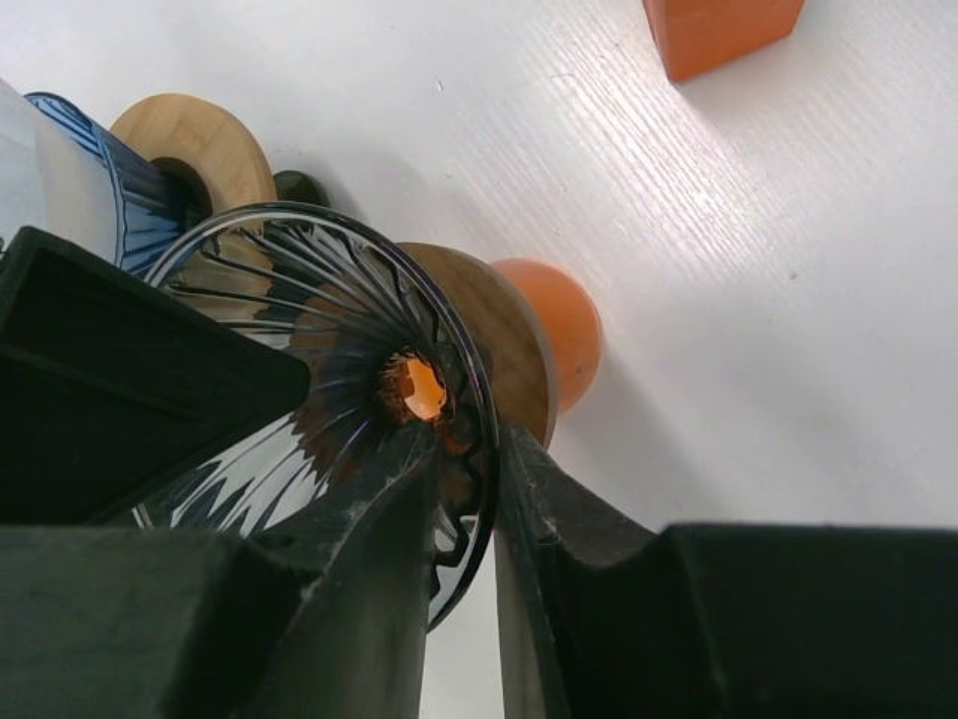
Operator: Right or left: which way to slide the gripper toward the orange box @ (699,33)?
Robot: right
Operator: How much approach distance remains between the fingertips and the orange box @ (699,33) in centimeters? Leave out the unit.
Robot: 16.7
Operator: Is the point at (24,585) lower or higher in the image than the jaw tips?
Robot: lower
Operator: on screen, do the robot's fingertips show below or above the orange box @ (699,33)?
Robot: below
